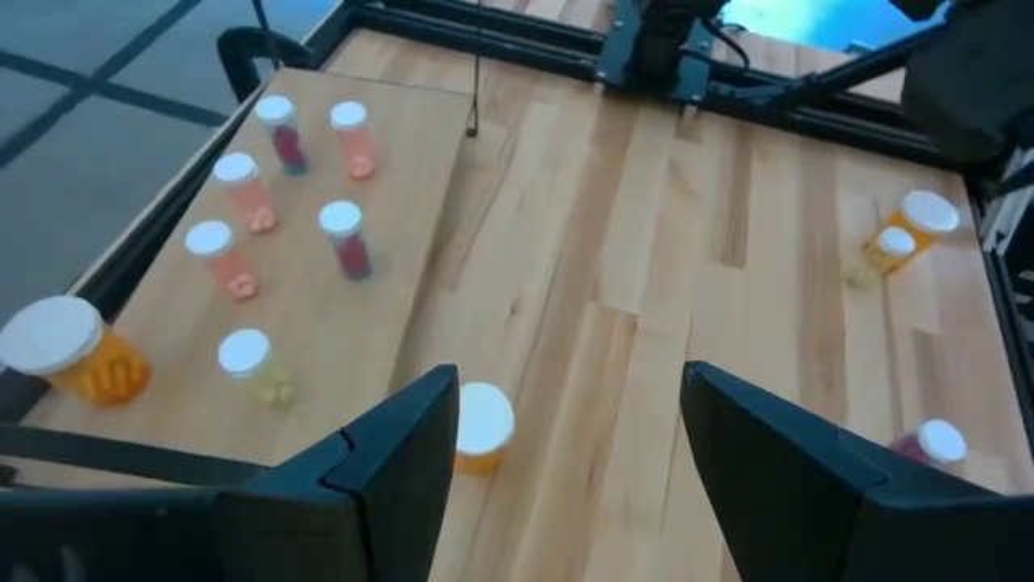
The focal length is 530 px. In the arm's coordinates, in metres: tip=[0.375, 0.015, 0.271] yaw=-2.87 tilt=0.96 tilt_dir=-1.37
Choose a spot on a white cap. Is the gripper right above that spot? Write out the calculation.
White cap: at (52, 332)
Spot straight below the gripper: (499, 570)
Offset right in the picture: about -0.251 m
Offset up in the picture: about 0.099 m
Picture right, in the arm's axes = (cos(yaw), sin(yaw)) = (cos(-2.87), sin(-2.87)) = (-0.963, -0.268)
Picture up, in the arm's axes = (-sin(yaw), cos(yaw)) = (0.268, -0.963)
Move = offset right * picture right + offset up * picture up = -0.251 * (-0.963, -0.268) + 0.099 * (0.268, -0.963) = (0.268, -0.028) m
Goal = tip + move = (0.375, 0.015) + (0.268, -0.028) = (0.643, -0.013) m
Length of the move = sqrt(0.268^2 + (-0.028)^2) = 0.269 m
Lined up (within 0.02 m)? 0.269 >= 0.02, so no
